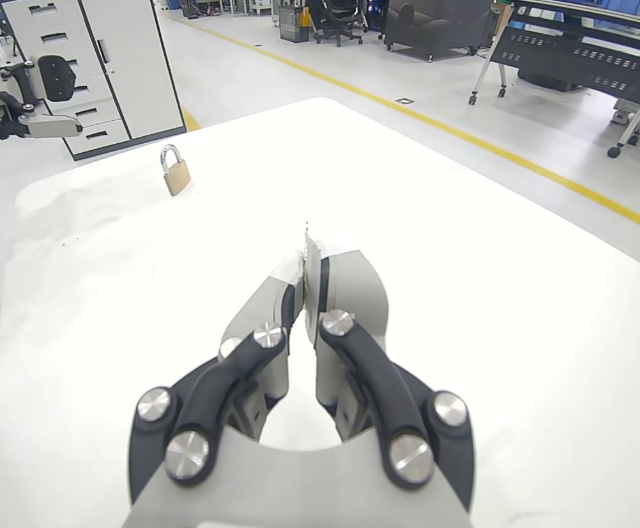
Checking: how far is the spot at (374, 98) from my camera right now (centimetres)? Roughly is fine.
272
Give the depth of the spot at (358, 298) relative to the camera. [centimetres] Roughly is fine.
10
What's the distance to the spot at (271, 189) from the camera position (centimetres)? Roughly is fine.
41
